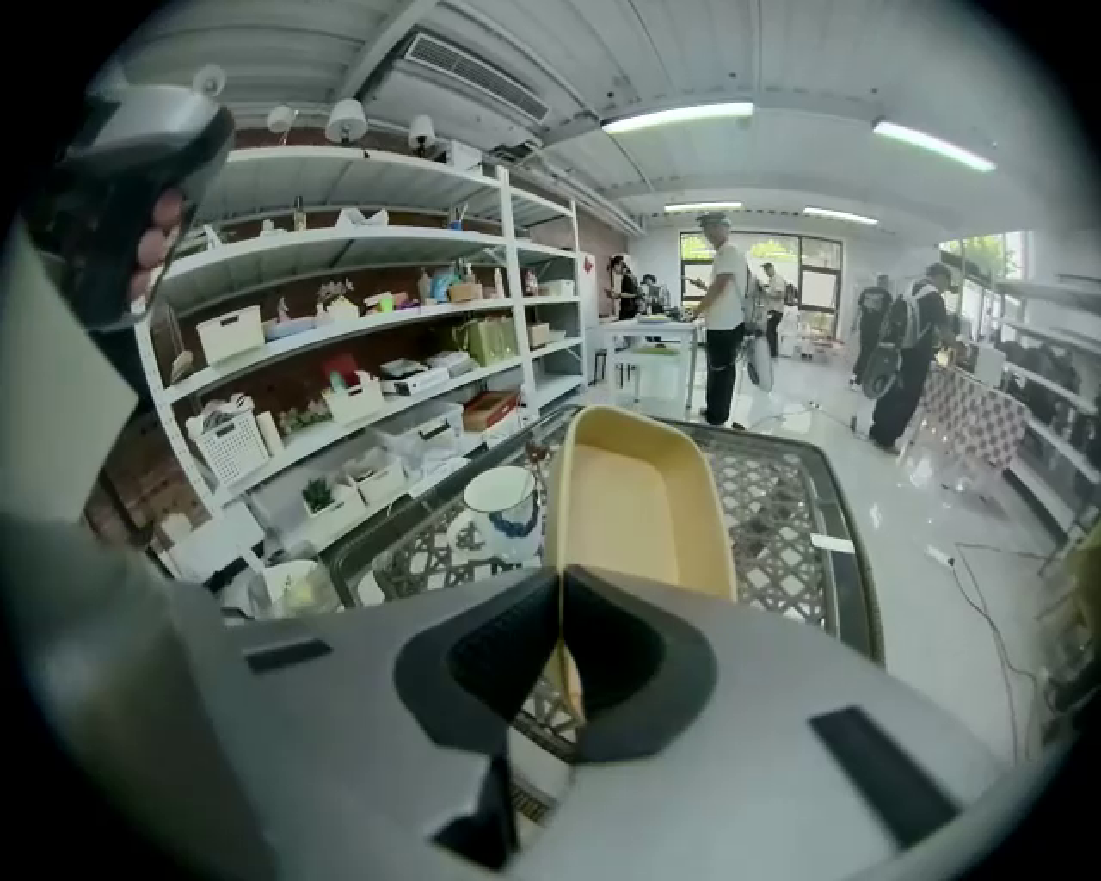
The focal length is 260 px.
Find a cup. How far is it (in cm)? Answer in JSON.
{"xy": [503, 510], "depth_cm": 23.8}
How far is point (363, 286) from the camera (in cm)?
131.0
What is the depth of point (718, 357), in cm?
152.8
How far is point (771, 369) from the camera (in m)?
1.425
